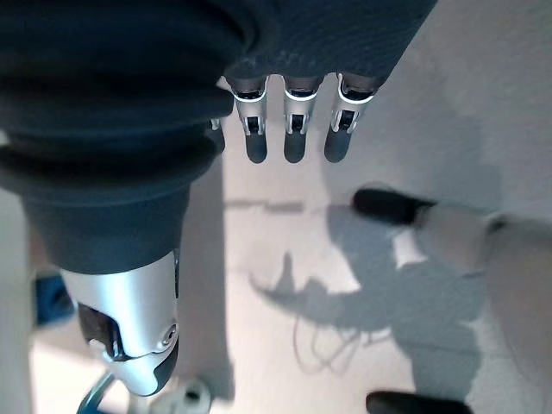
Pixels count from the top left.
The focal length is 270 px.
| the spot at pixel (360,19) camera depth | 0.081 m |
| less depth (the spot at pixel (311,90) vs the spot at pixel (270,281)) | the spot at pixel (311,90) |
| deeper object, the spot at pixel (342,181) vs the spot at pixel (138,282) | the spot at pixel (342,181) |
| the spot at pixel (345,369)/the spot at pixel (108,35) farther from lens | the spot at pixel (345,369) |
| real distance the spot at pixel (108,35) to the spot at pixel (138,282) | 0.054 m |
